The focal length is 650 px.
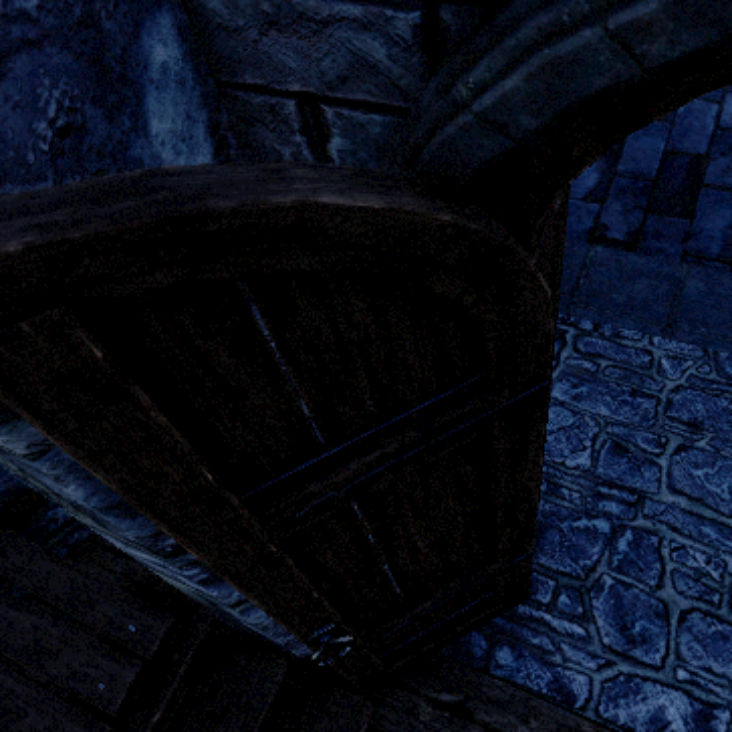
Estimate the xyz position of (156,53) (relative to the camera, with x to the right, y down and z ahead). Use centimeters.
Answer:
(-32, -49, 101)

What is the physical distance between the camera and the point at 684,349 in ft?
11.1

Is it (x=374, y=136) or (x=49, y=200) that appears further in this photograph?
(x=374, y=136)

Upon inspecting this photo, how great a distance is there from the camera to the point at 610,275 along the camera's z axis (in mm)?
3731

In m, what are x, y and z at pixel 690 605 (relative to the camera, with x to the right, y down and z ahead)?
(1.40, 1.02, 2.73)

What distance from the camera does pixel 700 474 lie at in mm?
3010

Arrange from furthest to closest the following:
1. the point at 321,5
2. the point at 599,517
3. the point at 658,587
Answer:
the point at 599,517, the point at 658,587, the point at 321,5

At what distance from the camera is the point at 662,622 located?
2.72 metres

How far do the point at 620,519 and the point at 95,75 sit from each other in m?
2.82

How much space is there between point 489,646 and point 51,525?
212cm

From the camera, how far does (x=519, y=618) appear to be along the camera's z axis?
9.32 feet

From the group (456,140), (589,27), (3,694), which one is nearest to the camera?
(589,27)

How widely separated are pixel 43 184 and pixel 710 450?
3099 mm

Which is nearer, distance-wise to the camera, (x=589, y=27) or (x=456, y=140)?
(x=589, y=27)

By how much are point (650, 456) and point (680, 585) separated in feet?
2.00

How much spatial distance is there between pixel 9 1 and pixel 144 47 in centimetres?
22

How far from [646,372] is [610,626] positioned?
131 cm

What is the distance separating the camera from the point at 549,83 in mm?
711

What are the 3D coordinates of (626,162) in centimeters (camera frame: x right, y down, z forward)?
(181, -142, 428)

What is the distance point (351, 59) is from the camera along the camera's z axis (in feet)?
3.17

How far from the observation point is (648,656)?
2662 millimetres

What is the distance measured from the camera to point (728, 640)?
263cm
